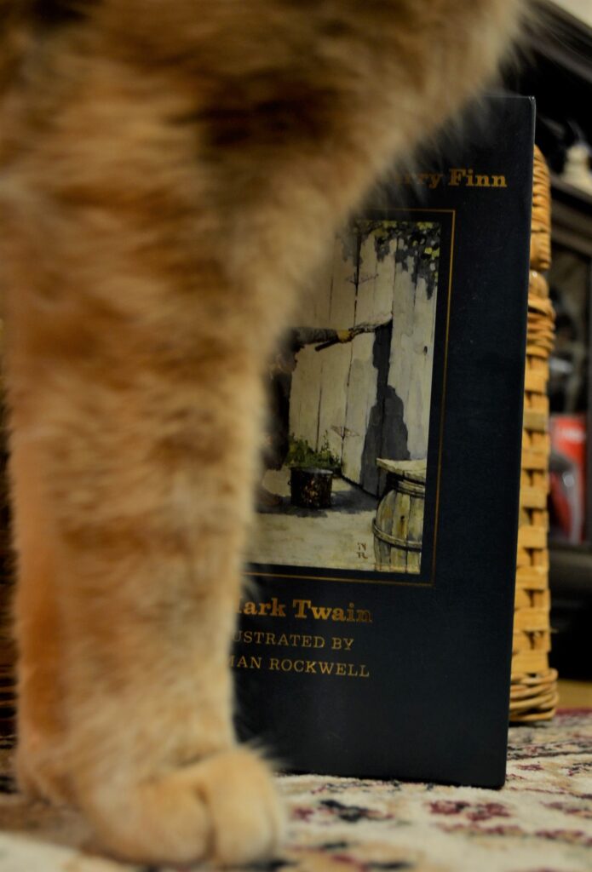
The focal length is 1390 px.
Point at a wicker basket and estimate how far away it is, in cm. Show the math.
Position in the image: (537, 484)
Edge pixels: (531, 719), (537, 148)
Size in the image = sqrt((537 - 531)^2 + (719 - 148)^2) = 571 px
Real size ≈ 23.0 cm
Depth = focal length * real size / size in the image = 1390 * 23.0 / 571 = 56.0 cm
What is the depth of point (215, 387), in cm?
33.4
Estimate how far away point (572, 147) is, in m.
0.80
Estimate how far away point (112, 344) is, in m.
0.33
